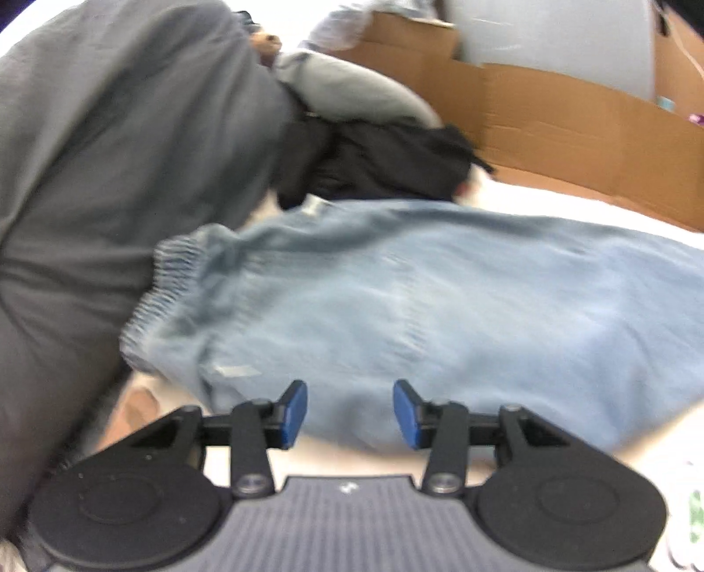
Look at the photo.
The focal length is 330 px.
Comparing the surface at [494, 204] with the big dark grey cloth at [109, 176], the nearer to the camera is the big dark grey cloth at [109, 176].
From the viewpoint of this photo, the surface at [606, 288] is 27.1 cm away.
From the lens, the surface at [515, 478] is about 5.6 cm away.
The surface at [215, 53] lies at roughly 29.7 cm from the camera.
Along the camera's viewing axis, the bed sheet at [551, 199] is 41.2 cm out.
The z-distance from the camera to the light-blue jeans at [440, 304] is 27.4 cm.
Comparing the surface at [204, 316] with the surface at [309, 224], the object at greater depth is the surface at [309, 224].
